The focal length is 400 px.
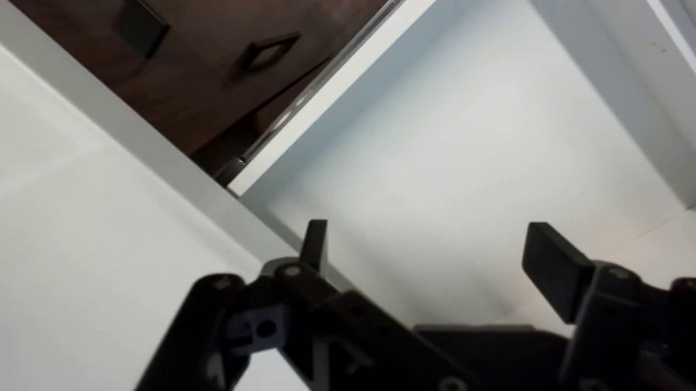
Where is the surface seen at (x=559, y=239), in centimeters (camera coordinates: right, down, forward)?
(7.4, 1.5, 14.1)

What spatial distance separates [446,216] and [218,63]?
0.288 m

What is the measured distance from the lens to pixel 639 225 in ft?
1.243

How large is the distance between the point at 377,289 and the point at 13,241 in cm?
31.6

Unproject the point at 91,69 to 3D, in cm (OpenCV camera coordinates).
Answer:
(-17.6, -8.8, 27.2)

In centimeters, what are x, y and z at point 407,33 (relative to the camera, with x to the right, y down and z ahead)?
(4.8, -13.8, 33.4)

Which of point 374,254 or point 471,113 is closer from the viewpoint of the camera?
point 471,113

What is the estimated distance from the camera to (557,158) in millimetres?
362

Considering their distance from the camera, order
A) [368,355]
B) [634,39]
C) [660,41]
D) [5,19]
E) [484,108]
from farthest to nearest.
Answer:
[484,108] → [634,39] → [660,41] → [5,19] → [368,355]

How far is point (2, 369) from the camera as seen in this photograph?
0.332 metres

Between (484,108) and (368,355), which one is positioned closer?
(368,355)

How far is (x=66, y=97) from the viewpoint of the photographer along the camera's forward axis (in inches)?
9.00

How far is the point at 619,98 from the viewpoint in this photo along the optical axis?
334 millimetres

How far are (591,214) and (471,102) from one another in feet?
0.529

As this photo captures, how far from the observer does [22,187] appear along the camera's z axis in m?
0.253

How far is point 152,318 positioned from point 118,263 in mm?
48

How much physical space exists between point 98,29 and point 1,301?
0.709 ft

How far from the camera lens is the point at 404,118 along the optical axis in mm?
362

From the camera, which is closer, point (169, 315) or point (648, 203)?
point (169, 315)

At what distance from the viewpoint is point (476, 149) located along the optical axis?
0.367 metres

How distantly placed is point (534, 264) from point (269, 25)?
24.91 inches

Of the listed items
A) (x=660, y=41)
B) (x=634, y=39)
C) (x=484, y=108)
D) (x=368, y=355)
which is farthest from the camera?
(x=484, y=108)

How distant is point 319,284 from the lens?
0.112 m
